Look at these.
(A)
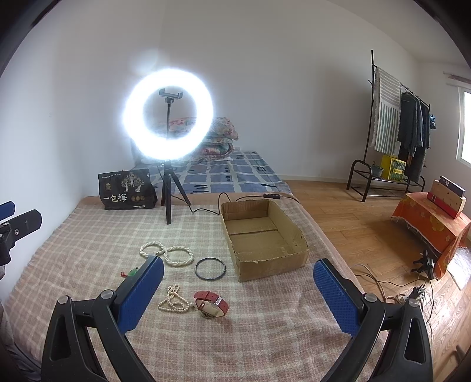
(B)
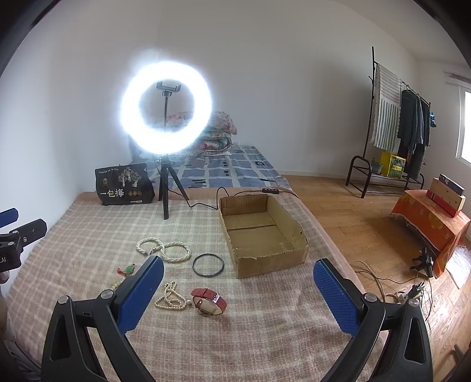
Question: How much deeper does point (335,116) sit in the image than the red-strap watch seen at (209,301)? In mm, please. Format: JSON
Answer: {"result_mm": 1369}

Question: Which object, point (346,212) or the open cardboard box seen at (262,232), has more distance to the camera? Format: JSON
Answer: {"result": "point (346,212)"}

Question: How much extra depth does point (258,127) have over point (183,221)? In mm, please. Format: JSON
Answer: {"result_mm": 1146}

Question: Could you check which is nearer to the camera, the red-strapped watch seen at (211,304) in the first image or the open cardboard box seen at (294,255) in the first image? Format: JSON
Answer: {"result": "red-strapped watch"}

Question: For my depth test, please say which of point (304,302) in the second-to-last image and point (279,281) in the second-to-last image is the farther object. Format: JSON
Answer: {"result": "point (279,281) in the second-to-last image"}

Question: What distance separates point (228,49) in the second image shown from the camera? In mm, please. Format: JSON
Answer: {"result_mm": 1257}

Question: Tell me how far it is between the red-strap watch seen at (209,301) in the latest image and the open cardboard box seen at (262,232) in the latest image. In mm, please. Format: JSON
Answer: {"result_mm": 269}

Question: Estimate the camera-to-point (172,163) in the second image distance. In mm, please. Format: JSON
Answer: {"result_mm": 1109}

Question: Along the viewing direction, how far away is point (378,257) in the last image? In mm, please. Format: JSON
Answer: {"result_mm": 822}

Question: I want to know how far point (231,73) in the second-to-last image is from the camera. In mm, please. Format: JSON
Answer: {"result_mm": 1404}

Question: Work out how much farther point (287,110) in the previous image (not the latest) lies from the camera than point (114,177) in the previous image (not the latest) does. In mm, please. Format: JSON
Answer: {"result_mm": 1043}

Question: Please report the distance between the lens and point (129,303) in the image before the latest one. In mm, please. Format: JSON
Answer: {"result_mm": 61}

